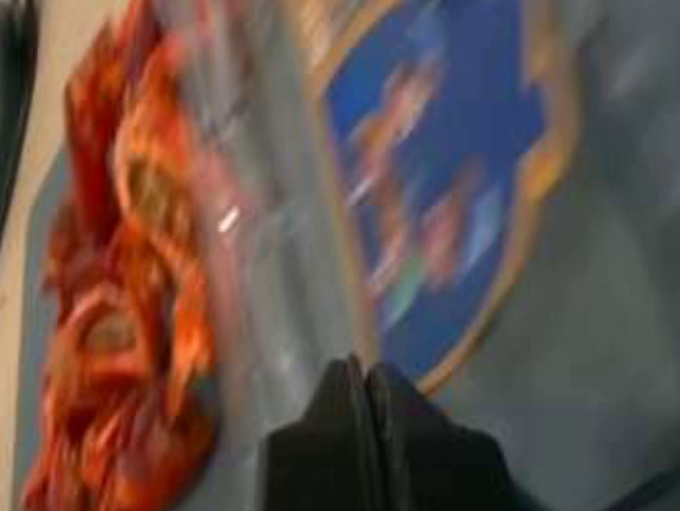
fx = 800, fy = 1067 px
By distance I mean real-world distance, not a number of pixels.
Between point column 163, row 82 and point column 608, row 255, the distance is 17.3 centimeters.
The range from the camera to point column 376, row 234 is 18.9 centimeters.
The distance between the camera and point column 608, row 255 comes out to 14.1 centimeters.
